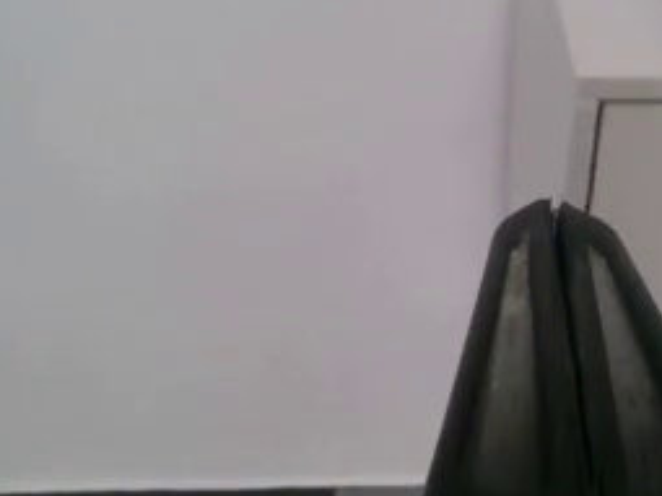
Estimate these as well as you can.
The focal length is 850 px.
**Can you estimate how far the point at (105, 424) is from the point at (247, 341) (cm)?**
17.6 centimeters

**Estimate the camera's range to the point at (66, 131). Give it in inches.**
23.6 inches

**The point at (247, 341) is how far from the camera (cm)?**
71.0 centimeters

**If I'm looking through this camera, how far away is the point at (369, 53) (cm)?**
53.8 centimeters

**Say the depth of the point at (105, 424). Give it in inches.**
31.3 inches

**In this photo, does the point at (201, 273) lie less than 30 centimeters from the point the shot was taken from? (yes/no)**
no

